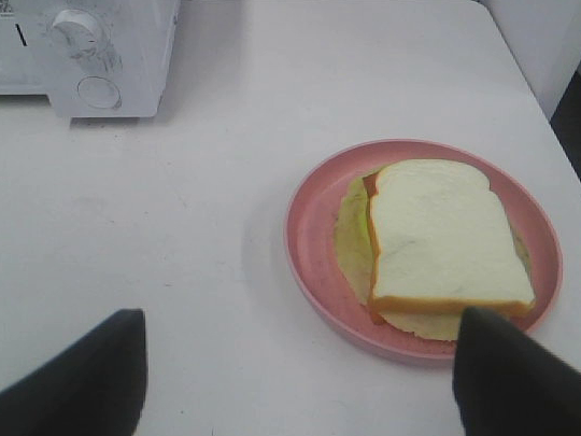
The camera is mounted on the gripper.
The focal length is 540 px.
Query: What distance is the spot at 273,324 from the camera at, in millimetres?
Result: 394 millimetres.
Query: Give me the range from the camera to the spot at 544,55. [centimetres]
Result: 55.2 centimetres.
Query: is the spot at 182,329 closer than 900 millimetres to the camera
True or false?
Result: True.
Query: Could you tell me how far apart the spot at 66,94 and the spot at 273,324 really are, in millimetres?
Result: 282 millimetres.
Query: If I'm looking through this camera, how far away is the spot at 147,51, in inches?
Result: 18.6 inches.
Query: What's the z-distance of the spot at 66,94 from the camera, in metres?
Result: 0.487 metres.
